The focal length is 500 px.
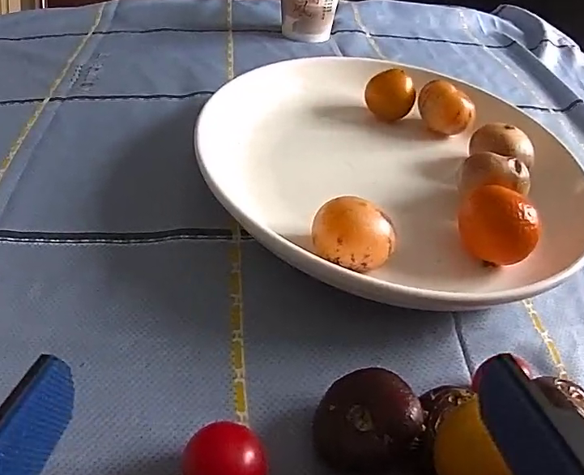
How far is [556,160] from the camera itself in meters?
0.318

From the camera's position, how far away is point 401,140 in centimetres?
35.2

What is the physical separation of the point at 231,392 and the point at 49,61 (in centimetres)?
39.4

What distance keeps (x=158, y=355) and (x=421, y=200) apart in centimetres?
18.2

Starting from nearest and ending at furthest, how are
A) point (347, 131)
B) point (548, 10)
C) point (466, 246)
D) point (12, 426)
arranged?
point (12, 426) → point (466, 246) → point (347, 131) → point (548, 10)

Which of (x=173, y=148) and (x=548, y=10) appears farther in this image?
(x=548, y=10)

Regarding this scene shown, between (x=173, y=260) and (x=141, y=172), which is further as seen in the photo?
(x=141, y=172)

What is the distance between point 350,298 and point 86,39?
0.416 m

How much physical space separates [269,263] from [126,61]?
291 mm

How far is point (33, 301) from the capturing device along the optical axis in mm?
224

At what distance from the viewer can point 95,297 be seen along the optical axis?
9.11 inches

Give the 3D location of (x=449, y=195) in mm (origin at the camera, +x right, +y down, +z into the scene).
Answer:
(101, -26, 308)

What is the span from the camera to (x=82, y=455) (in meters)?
0.172

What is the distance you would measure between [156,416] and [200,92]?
10.92 inches

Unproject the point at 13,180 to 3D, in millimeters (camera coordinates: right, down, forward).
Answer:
(-182, -36, 289)

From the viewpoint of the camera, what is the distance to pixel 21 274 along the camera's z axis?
0.236m

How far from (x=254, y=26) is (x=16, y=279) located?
1.337ft

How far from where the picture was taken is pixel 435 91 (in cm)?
34.2

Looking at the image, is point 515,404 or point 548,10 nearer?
point 515,404

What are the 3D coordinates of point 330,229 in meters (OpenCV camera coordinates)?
(0.018, -0.004, 0.233)

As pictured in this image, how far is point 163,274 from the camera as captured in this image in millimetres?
248

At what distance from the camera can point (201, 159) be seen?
0.257m

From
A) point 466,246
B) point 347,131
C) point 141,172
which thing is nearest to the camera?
point 466,246
